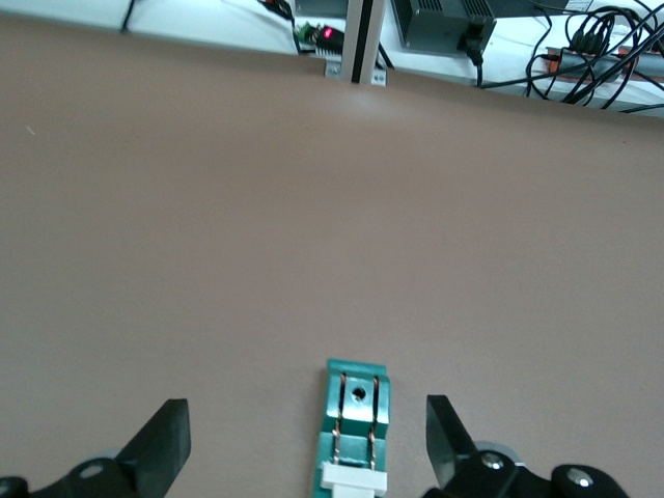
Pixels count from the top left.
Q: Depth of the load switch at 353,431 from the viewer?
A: approximately 9.8 in
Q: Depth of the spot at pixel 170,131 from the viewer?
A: approximately 16.6 in
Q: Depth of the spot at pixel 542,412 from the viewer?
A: approximately 11.9 in
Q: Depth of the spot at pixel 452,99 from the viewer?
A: approximately 19.8 in
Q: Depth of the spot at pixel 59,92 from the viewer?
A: approximately 17.2 in
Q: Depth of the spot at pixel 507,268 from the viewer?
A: approximately 14.7 in
